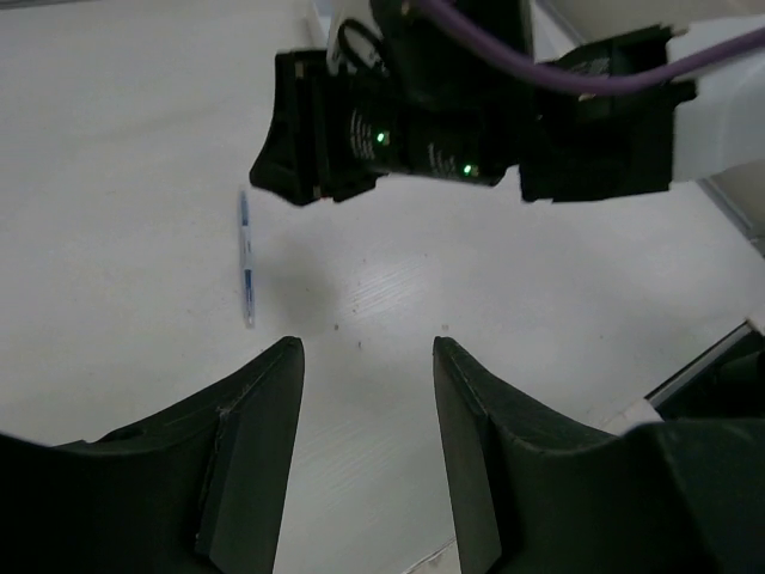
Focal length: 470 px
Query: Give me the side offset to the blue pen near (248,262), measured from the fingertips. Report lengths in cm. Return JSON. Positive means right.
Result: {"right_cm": -12}
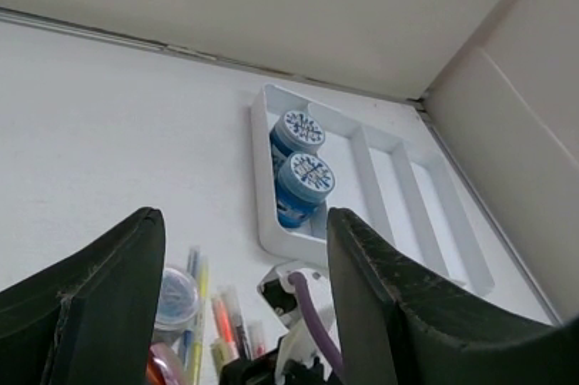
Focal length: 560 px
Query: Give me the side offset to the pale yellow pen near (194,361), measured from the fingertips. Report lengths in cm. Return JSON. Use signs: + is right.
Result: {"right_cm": -6}
